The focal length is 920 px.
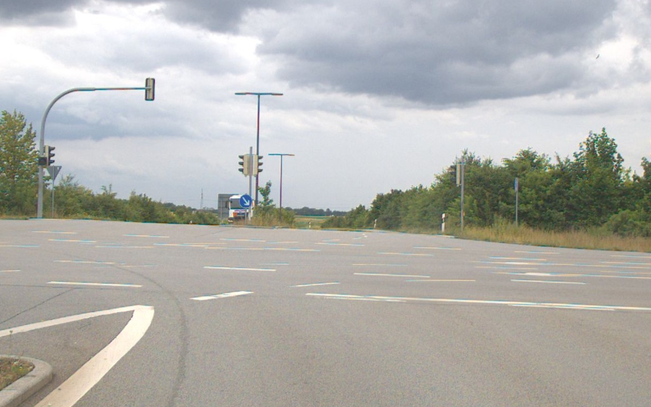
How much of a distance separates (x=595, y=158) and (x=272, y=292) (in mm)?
36678

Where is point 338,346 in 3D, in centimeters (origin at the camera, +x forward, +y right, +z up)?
(953, 13, -141)

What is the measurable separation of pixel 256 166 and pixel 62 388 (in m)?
36.9

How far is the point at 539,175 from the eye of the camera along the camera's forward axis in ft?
157

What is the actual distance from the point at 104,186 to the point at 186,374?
59.9 meters

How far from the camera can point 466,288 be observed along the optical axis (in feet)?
51.4

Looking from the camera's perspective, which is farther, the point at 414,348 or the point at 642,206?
the point at 642,206

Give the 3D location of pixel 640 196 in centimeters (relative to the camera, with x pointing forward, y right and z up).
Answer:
(4646, 1583, 33)

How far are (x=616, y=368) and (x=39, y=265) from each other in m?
11.6

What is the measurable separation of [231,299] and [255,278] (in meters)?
3.06

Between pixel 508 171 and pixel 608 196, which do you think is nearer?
pixel 608 196

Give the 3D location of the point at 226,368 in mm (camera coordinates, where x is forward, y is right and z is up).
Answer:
(8179, -880, -1391)

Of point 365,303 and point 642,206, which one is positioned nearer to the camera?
point 365,303

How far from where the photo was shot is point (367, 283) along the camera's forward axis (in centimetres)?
1602

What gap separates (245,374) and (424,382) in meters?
1.52

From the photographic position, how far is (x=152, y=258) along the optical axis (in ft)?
65.3

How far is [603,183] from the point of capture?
45.4 metres

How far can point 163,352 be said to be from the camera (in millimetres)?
8852

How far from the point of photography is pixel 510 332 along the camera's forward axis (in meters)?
10.8

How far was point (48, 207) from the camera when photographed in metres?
49.1

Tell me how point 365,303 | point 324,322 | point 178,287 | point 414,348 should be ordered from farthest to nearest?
1. point 178,287
2. point 365,303
3. point 324,322
4. point 414,348

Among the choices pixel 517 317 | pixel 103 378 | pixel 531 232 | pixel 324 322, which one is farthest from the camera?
pixel 531 232

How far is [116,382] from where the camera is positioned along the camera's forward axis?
7.33m
